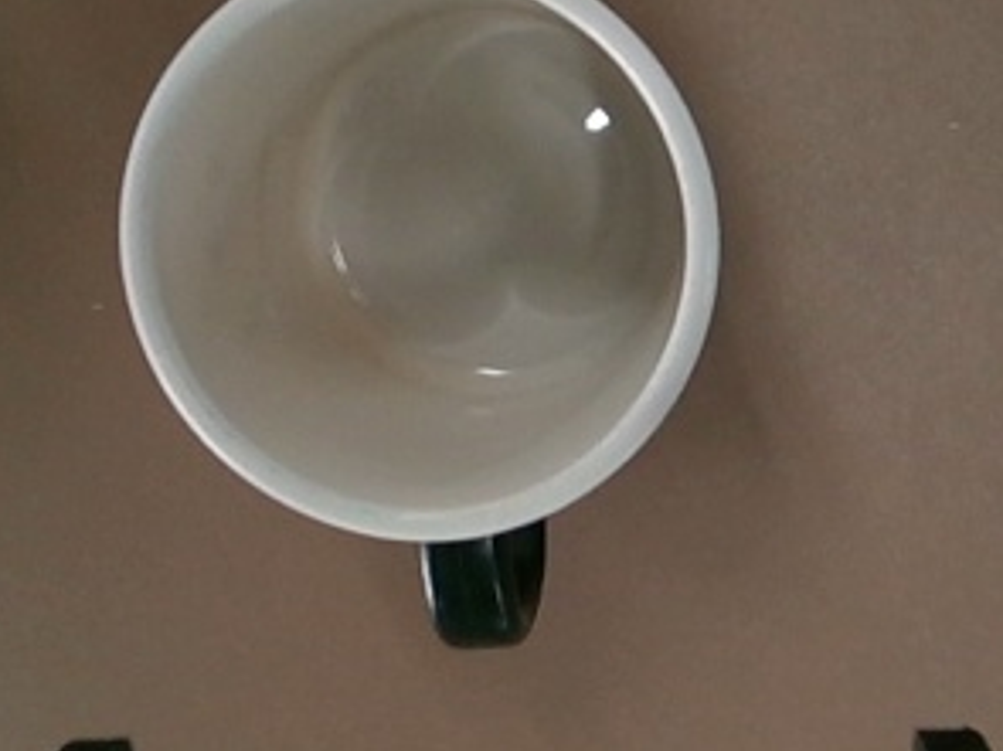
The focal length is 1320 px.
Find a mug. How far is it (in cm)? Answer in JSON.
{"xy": [419, 239], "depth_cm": 29.3}
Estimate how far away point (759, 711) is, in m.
0.302
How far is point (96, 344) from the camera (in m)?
0.299
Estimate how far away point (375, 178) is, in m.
0.292
